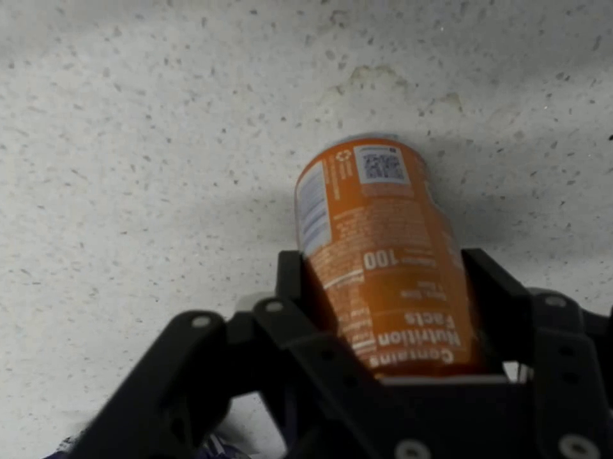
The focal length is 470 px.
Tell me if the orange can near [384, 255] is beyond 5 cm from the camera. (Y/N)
Y.

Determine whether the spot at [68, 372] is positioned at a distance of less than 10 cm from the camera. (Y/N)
N.

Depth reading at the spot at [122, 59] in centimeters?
15.1 cm.

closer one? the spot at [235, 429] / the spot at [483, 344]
The spot at [483, 344].

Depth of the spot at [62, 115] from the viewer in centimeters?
16.2 cm.

